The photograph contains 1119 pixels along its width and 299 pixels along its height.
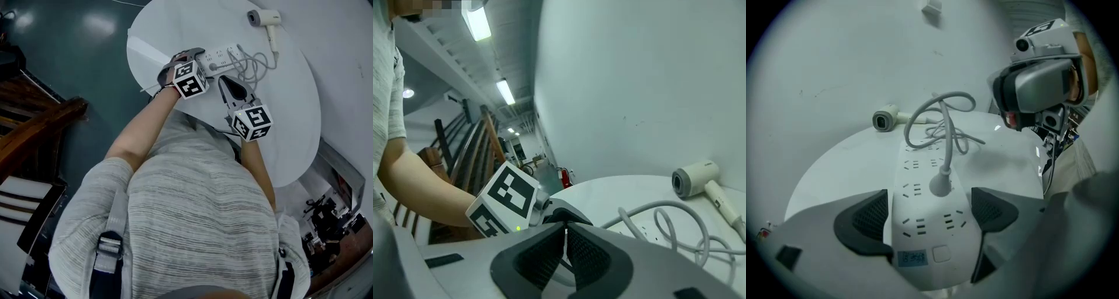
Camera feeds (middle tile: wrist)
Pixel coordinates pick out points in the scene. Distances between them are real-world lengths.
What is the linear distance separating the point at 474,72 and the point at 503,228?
8.145 ft

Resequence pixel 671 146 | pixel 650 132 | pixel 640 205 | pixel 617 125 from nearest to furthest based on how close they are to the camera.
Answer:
pixel 640 205, pixel 671 146, pixel 650 132, pixel 617 125

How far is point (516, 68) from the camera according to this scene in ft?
6.56

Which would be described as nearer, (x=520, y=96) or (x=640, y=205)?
(x=640, y=205)

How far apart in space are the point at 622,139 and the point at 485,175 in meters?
1.85

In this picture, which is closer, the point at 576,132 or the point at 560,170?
the point at 576,132

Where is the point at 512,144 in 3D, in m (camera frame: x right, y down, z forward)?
(-1.644, -0.178, 3.894)

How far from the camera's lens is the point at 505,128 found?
12.532 ft

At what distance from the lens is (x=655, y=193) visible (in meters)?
0.24

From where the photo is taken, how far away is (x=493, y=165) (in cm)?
218.0

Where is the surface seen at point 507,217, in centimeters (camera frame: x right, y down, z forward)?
(-5.1, 6.4, 9.5)

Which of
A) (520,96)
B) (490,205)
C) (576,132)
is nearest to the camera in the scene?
(490,205)

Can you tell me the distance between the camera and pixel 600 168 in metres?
0.81

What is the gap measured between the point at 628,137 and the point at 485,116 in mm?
2770

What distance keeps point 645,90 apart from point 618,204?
37.4cm

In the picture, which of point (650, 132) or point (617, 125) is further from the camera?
point (617, 125)

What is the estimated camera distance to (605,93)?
20.26 inches

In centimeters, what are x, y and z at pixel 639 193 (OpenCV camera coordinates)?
(22.9, 12.2, 27.0)

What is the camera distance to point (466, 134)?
3208mm

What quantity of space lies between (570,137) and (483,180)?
136.7 centimetres

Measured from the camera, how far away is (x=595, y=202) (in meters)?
0.32

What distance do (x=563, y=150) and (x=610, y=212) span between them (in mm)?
1489

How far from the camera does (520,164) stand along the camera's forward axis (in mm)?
3817
